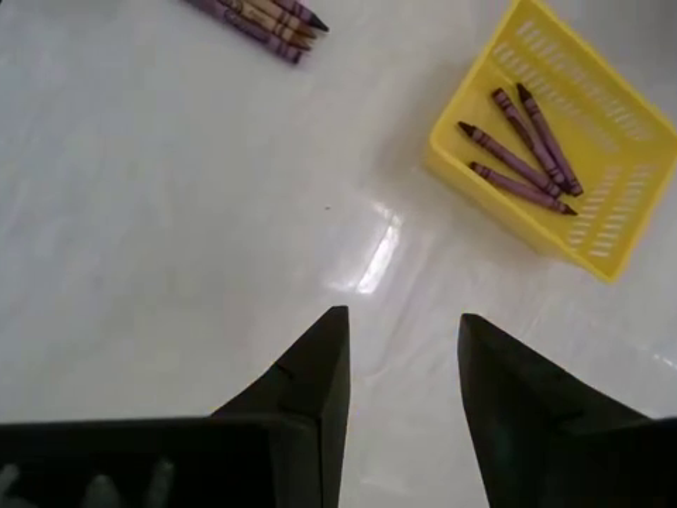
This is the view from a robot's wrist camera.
distance camera the point at column 363, row 274 Looking through the camera, the point at column 363, row 274 is about 29.6 cm away.
distance camera the point at column 474, row 387 Looking through the camera, the point at column 474, row 387 is about 9.2 cm away.
distance camera the point at column 387, row 418 Looking through the camera, the point at column 387, row 418 is about 29.9 cm away.
